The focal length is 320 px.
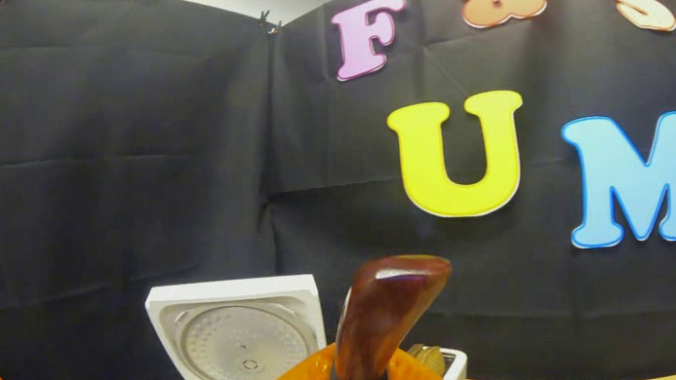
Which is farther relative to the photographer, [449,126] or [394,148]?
[394,148]

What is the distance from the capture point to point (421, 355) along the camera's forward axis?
0.432 m

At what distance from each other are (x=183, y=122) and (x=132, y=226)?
41.3cm

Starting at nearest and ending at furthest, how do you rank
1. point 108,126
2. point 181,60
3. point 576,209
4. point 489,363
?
point 576,209
point 489,363
point 108,126
point 181,60

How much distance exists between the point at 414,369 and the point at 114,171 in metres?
0.917

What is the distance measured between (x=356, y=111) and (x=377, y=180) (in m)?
0.252

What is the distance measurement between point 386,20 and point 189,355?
42.56 inches

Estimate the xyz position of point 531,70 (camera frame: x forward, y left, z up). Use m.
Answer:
(0.594, -0.454, 0.337)

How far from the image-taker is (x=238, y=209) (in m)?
1.039

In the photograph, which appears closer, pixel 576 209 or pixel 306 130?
pixel 576 209

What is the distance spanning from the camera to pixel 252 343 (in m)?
0.362

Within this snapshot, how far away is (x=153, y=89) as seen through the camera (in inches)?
32.87

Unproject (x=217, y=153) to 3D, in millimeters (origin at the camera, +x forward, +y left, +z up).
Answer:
(1008, 413, 146)

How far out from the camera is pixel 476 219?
2.200 feet

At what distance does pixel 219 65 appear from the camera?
3.469ft

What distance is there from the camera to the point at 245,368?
0.366 m

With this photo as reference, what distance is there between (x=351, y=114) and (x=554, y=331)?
2.839 ft

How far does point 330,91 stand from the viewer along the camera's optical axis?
3.218ft

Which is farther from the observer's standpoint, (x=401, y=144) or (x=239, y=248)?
(x=239, y=248)

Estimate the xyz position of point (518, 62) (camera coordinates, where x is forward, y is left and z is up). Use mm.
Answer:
(613, -433, 365)

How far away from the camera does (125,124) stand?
2.474 ft

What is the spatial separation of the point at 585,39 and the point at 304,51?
95.6cm

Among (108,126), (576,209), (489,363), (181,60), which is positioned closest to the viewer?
(576,209)
